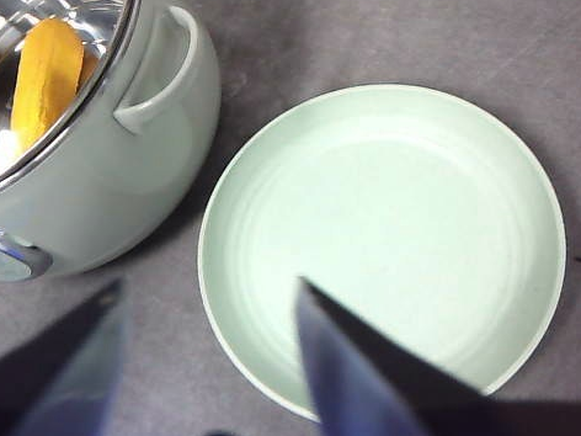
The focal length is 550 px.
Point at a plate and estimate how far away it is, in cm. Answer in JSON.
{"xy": [394, 195], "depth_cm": 33.9}
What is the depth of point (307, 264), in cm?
34.6
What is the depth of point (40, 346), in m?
0.094
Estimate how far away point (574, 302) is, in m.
0.284
